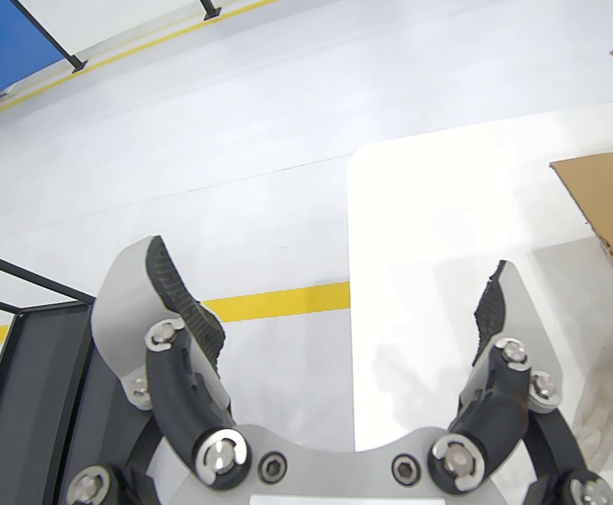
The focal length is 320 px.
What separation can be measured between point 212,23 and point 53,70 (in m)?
1.71

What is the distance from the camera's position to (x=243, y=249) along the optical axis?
51.45 inches

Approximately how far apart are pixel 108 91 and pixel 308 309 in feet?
7.76

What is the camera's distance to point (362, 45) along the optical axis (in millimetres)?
1676

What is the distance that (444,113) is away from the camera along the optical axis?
129.6 cm

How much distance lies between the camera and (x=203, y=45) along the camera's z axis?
2.24 metres

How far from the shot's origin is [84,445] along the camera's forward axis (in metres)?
0.76

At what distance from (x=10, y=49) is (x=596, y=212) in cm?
415.5

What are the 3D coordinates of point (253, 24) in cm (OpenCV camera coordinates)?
(-36.8, -158.0, 216.1)

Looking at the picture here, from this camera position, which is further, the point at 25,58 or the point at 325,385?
the point at 25,58

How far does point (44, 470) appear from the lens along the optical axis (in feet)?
2.48

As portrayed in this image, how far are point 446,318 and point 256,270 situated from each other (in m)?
0.97

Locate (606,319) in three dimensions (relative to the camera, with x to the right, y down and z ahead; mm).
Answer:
(306, 69, 286)

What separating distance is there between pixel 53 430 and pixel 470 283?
1019 mm

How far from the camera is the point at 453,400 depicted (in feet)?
0.99

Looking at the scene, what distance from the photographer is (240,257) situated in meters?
1.29

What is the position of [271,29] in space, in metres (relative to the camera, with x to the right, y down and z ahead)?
(-0.238, -1.478, 2.060)

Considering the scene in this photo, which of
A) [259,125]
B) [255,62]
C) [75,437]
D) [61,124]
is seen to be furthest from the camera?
[61,124]

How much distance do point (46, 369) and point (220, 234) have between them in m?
0.72

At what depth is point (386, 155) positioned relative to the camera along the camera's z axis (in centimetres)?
47.0

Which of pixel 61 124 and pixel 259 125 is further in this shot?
pixel 61 124

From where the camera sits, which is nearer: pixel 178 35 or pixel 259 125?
pixel 259 125

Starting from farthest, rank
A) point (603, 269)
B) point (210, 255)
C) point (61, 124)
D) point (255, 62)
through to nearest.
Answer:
point (61, 124) → point (255, 62) → point (210, 255) → point (603, 269)
